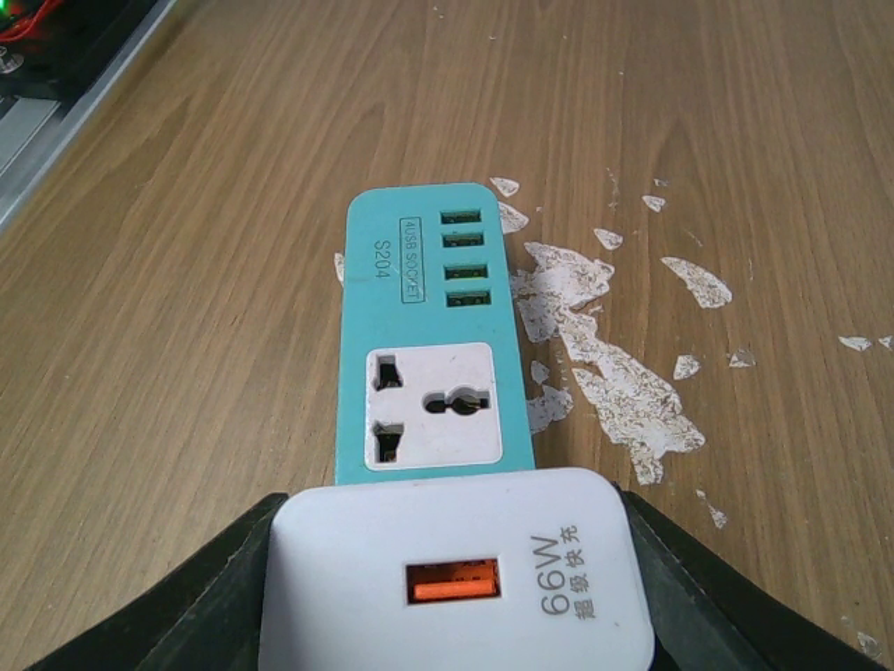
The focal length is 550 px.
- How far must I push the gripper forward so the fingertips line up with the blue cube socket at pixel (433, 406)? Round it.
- 0.05 m
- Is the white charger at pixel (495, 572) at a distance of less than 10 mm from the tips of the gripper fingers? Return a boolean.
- False
